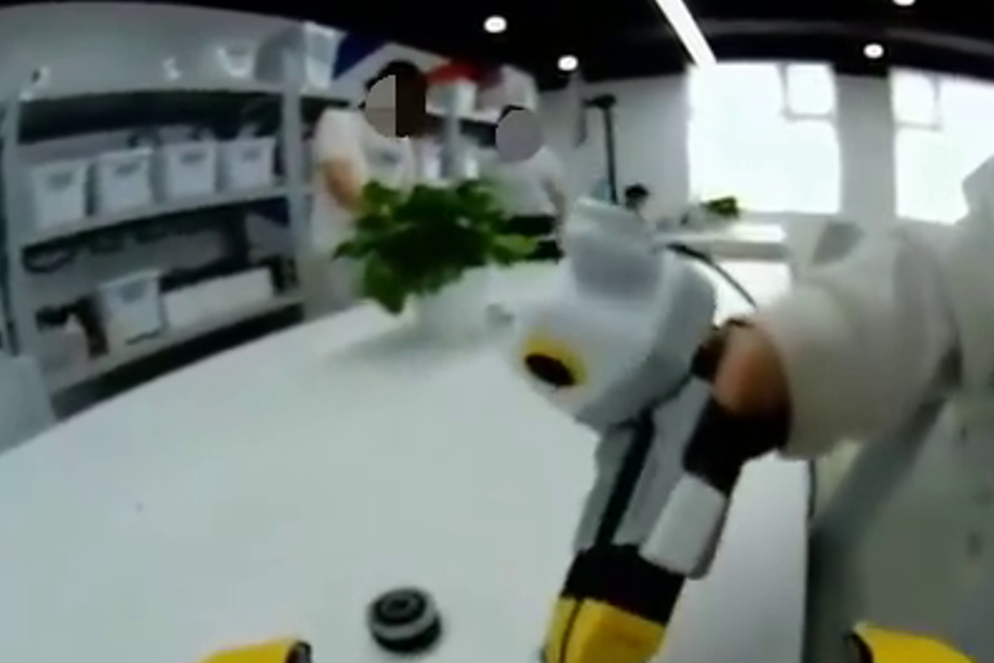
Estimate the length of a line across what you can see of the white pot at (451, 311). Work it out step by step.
Real size ≈ 13.8 cm
Opposite edges: (422, 327), (490, 295)
Apparent size = √((490 − 422)² + (327 − 295)²) = 75 px
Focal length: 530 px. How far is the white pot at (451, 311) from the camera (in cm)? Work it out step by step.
Distance from the camera = focal length × real size ÷ apparent size = 530 × 13.8 ÷ 75 = 97.5 cm
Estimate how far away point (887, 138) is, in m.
4.103
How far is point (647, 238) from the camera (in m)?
0.197
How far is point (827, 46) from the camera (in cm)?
399.8
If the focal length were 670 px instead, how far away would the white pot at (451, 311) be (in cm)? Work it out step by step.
Distance from the camera = focal length × real size ÷ apparent size = 670 × 13.8 ÷ 75 = 123.3 cm
